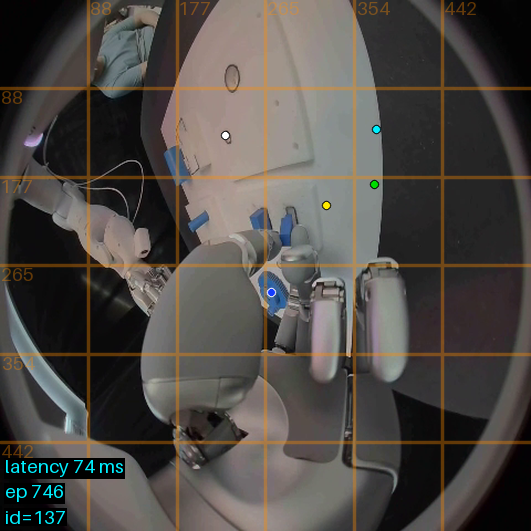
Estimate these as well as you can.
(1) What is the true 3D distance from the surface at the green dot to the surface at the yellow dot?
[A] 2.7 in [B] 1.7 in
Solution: B
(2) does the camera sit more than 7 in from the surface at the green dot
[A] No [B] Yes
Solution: A
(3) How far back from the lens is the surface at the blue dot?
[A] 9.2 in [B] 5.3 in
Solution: A
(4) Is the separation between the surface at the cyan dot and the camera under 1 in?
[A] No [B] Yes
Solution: A
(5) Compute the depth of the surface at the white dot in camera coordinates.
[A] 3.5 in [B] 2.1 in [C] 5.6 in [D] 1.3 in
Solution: C
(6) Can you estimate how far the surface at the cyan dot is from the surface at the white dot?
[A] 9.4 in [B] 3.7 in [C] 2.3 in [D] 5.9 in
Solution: D
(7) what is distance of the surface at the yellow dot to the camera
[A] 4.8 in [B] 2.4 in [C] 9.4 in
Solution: A
